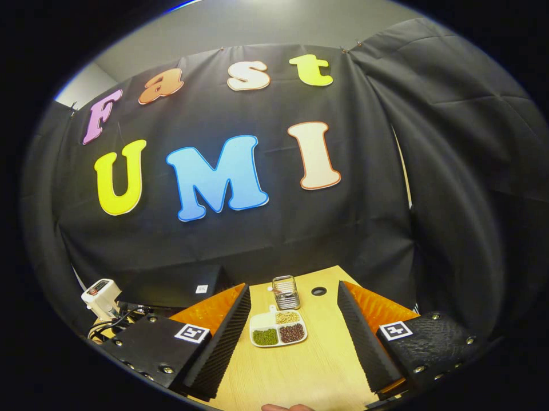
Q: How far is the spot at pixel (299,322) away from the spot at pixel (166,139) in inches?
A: 33.1 inches
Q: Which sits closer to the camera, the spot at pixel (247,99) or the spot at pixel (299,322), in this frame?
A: the spot at pixel (299,322)
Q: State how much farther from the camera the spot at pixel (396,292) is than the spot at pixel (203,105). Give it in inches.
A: 4.0 inches
